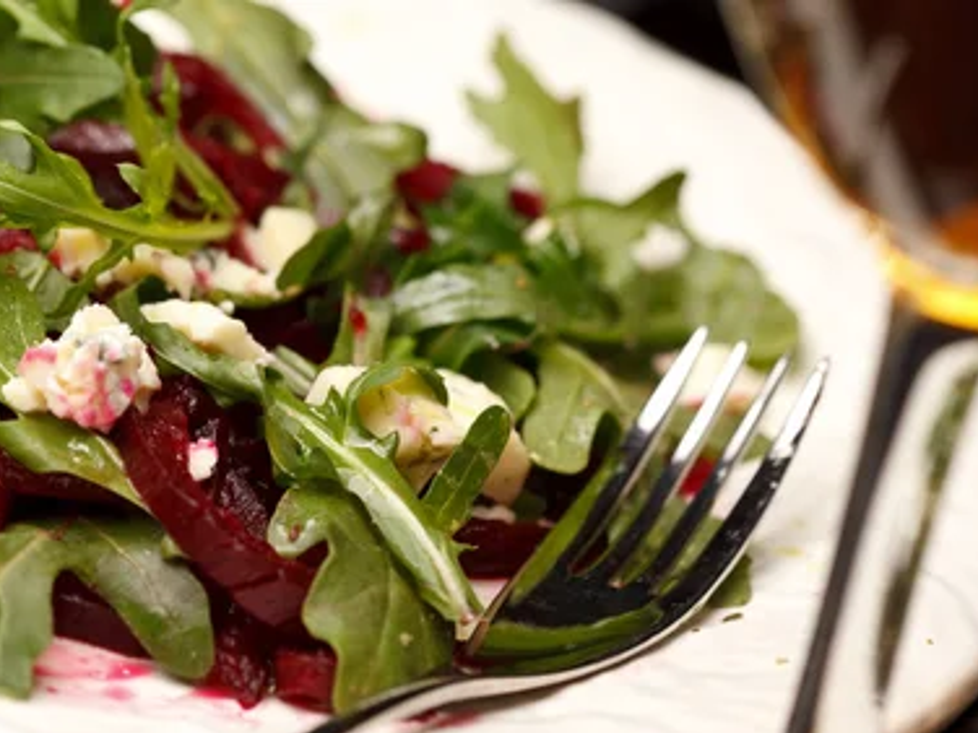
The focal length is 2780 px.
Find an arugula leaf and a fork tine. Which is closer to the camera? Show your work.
Arugula leaf: pixel (16, 599), depth ≈ 40.5 cm
Fork tine: pixel (672, 471), depth ≈ 45.4 cm
Depths: 40.5 < 45.4
Answer: arugula leaf
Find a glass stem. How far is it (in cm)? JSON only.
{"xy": [854, 651], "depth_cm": 35.8}
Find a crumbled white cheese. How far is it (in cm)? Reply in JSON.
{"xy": [430, 424], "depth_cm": 44.7}
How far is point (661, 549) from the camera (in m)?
0.448
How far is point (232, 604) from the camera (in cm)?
42.6
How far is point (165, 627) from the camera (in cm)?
41.4
